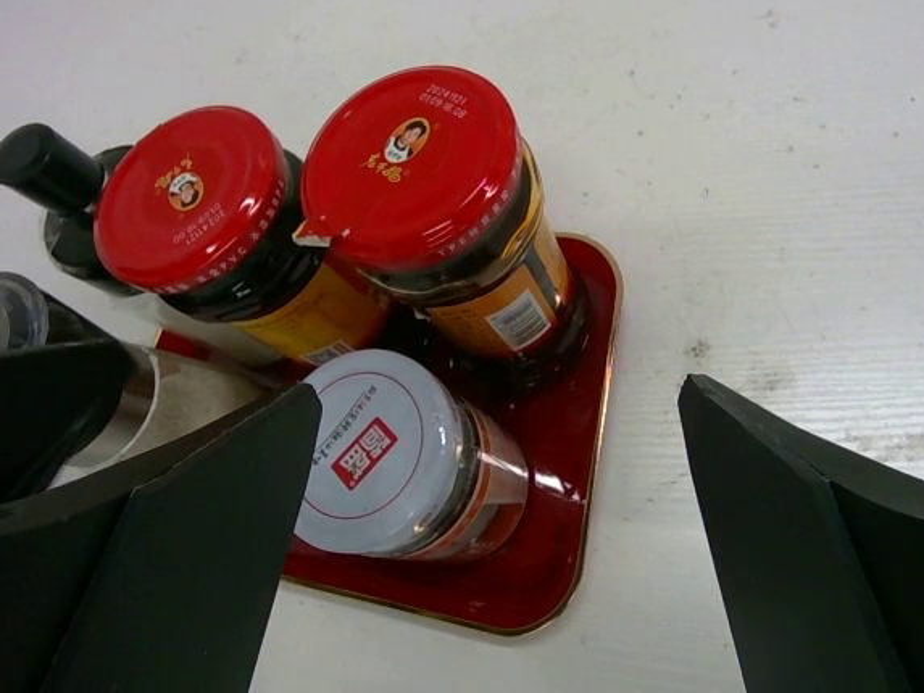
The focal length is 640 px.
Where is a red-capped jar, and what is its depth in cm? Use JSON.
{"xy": [199, 213], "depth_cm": 18.8}
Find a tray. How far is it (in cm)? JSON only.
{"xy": [510, 592], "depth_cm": 25.2}
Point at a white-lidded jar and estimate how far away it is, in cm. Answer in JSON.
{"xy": [416, 476], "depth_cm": 18.1}
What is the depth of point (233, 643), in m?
0.104
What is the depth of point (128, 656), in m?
0.077
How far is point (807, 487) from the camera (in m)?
0.084
